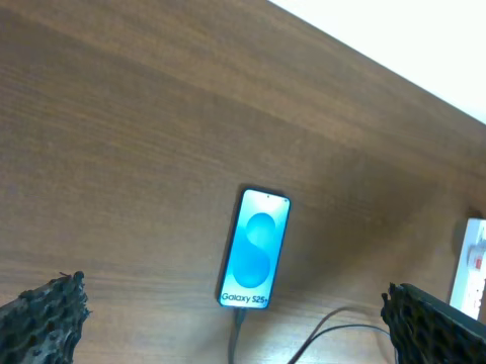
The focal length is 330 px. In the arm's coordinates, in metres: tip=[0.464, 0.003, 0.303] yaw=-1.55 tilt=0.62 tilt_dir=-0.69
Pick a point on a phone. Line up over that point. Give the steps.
Phone: at (264, 206)
Going straight down, the gripper lands at: (126, 209)
Offset right in the picture ≈ 0.177 m
Offset up in the picture ≈ 0.001 m
Picture right, in the arm's axes = (cos(yaw), sin(yaw)) = (cos(-1.55), sin(-1.55)) = (0.021, -1.000)
Picture up, in the arm's axes = (-sin(yaw), cos(yaw)) = (1.000, 0.021)
Move = offset right × picture right + offset up × picture up = 0.177 × (0.021, -1.000) + 0.001 × (1.000, 0.021) = (0.005, -0.177) m
Goal = tip + move = (0.464, 0.003) + (0.005, -0.177) = (0.469, -0.174) m
Distance to move = √(0.005² + (-0.177)²) = 0.177 m
Lined up before the move (within 0.02 m)? 0.177 ≥ 0.02, so no
